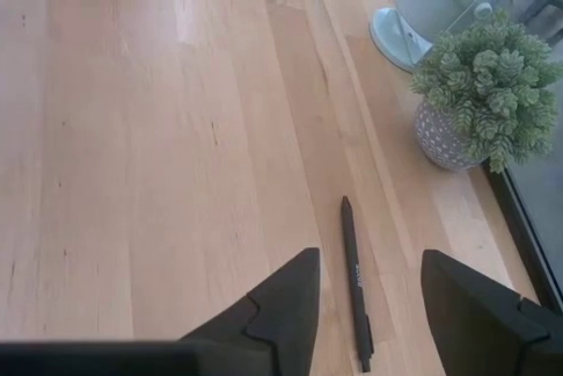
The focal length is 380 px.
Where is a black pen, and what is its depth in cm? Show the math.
Position in the image: (355, 282)
Opposite edges: (346, 196), (368, 371)
Size in the image = √((368 - 346)² + (371 - 196)²) = 176 px
Physical size ≈ 14.4 cm
Depth = focal length · physical size / size in the image = 380 · 14.4 / 176 = 31.1 cm
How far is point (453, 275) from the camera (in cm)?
8.5
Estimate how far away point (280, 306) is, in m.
0.07
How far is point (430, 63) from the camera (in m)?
0.36
